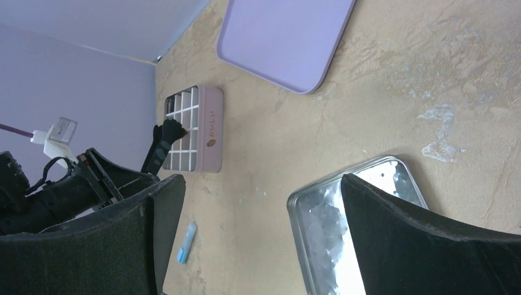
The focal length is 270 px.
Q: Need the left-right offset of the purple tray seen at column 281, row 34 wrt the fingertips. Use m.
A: 0.027 to the right
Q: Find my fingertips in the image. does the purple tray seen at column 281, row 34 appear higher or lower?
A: higher
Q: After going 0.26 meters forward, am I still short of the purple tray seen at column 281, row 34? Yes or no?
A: yes
